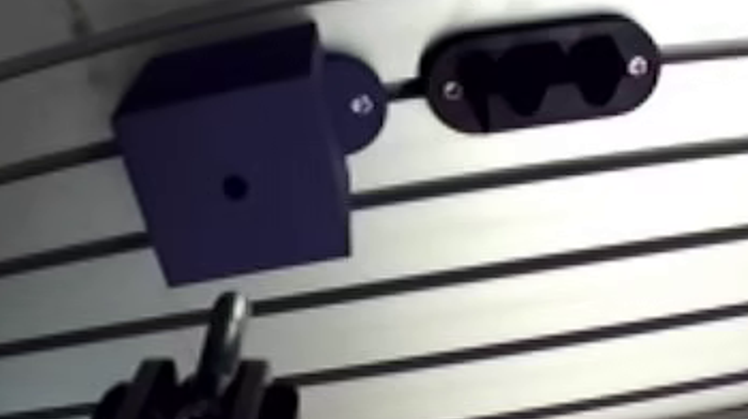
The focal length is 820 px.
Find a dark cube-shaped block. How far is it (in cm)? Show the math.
Pixel: (234, 154)
Edge pixels: (130, 179), (333, 138)
Apparent size = sqrt((333 - 130)^2 + (179 - 138)^2) = 207 px
True size: about 7.6 cm
Depth = focal length * true size / apparent size = 820 * 7.6 / 207 = 30.1 cm
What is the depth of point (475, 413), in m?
0.452
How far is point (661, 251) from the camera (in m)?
0.393
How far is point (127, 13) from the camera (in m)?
0.323
